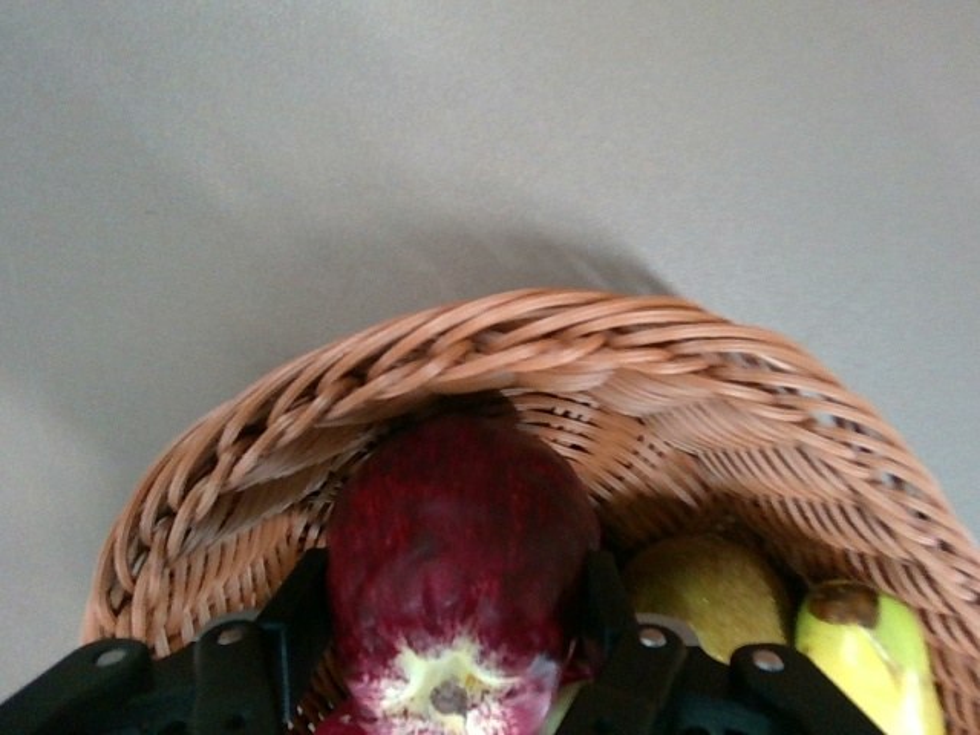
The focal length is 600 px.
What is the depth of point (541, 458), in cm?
14.4
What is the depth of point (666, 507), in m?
0.202
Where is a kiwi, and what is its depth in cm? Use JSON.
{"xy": [705, 581], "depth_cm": 16.9}
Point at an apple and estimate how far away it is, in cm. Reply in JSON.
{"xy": [460, 567], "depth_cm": 12.0}
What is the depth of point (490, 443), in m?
0.140
